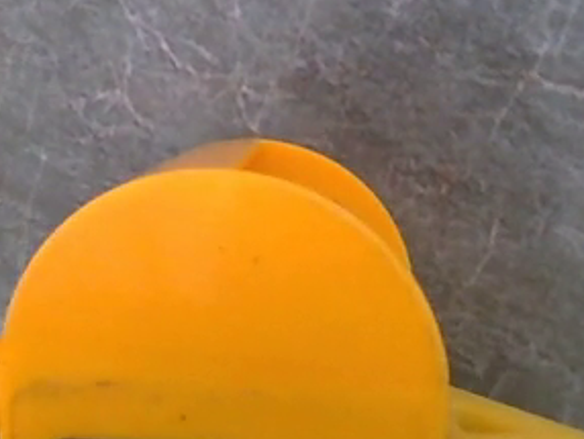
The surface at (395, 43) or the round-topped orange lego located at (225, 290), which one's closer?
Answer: round-topped orange lego located at (225, 290)
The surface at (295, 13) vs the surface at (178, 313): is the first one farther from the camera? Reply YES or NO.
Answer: YES.
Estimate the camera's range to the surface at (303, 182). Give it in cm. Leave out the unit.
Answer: 9.0
